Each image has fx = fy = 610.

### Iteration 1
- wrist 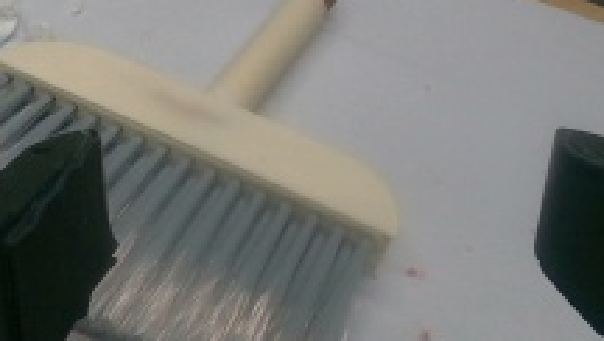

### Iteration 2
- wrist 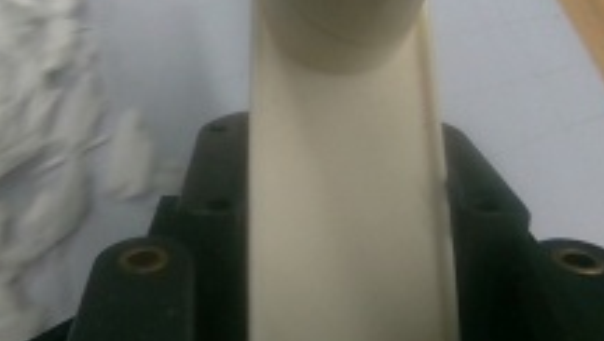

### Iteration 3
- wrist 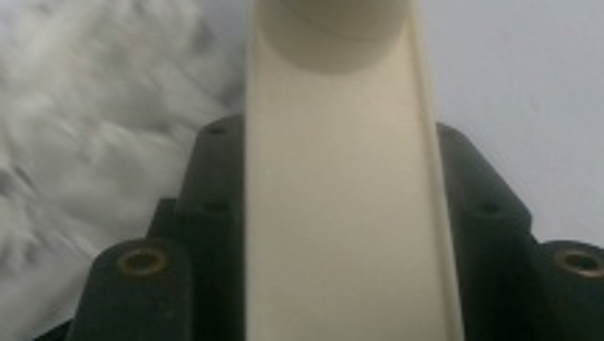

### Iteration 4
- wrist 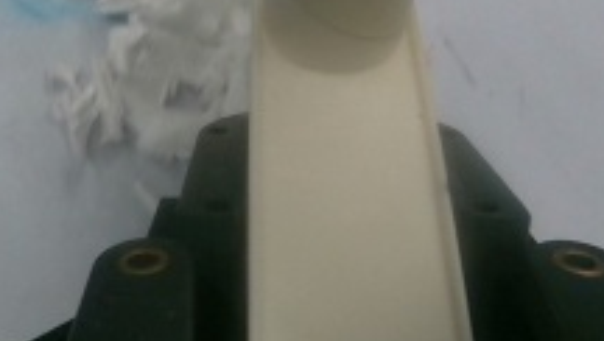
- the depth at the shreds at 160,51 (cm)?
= 19.0
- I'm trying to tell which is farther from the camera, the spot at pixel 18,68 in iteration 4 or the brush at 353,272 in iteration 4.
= spot at pixel 18,68 in iteration 4
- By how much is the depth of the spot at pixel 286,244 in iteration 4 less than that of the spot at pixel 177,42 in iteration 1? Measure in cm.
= 21.2
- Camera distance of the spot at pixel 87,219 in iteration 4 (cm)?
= 16.7
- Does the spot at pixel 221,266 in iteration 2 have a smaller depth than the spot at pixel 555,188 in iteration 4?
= yep
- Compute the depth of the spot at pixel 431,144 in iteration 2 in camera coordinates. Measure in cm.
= 8.9
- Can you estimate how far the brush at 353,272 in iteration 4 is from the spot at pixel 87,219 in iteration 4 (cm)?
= 11.1
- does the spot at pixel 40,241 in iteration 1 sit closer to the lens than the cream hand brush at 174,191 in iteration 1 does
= yep
